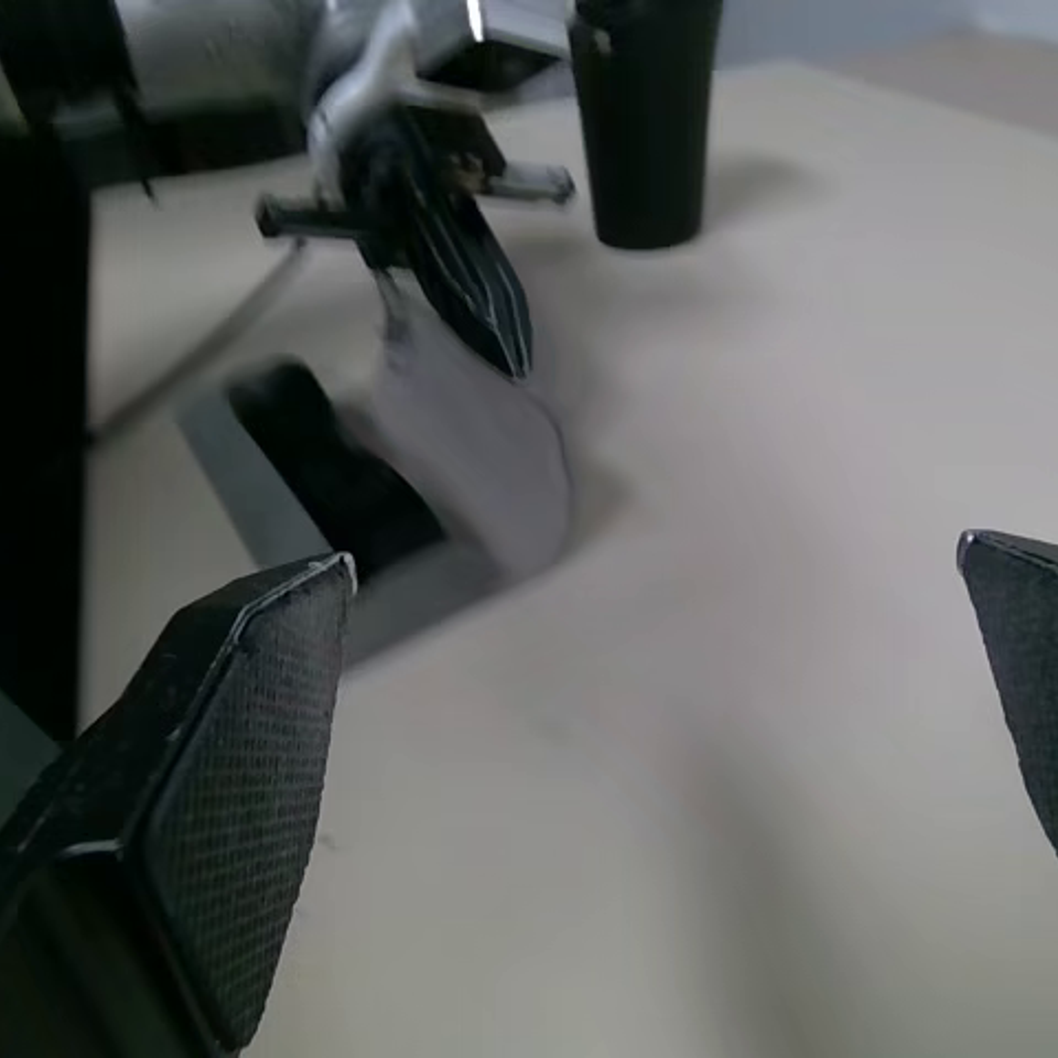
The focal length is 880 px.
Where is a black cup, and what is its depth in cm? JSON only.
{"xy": [642, 54], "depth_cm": 40.6}
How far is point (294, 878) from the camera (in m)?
0.078
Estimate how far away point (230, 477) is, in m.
0.313
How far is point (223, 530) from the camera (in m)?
0.323
